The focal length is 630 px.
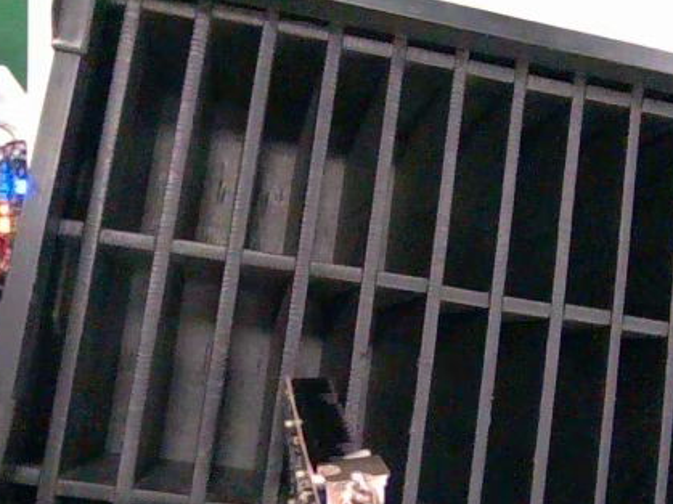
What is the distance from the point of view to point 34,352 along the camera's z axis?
32.7cm

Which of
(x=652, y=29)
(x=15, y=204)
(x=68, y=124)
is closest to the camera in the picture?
(x=68, y=124)

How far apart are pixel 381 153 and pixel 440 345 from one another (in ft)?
0.49

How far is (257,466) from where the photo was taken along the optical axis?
44.7cm

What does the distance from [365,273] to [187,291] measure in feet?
0.52

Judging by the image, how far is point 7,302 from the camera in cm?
31.3

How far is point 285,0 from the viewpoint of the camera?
378 mm

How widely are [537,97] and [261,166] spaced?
207 mm

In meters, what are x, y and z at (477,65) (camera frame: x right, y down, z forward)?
(0.088, -0.116, 0.407)

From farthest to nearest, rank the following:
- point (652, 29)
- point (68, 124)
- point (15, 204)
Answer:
point (15, 204) → point (652, 29) → point (68, 124)

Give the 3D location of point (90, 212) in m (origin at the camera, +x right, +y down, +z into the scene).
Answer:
(-0.140, -0.022, 0.355)

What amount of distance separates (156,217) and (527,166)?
27.1cm

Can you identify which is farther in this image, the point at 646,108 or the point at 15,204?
the point at 15,204

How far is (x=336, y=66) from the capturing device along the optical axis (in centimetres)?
39.3

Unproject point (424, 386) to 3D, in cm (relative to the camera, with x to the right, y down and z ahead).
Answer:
(5.3, 8.1, 37.4)

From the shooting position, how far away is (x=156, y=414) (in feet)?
1.31

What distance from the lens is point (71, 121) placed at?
34.1cm

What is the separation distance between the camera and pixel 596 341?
0.41 meters

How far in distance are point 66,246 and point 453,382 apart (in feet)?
0.85

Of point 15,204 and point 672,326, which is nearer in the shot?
point 672,326

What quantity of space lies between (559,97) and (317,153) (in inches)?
6.39

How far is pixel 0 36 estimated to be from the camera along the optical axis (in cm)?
120.5
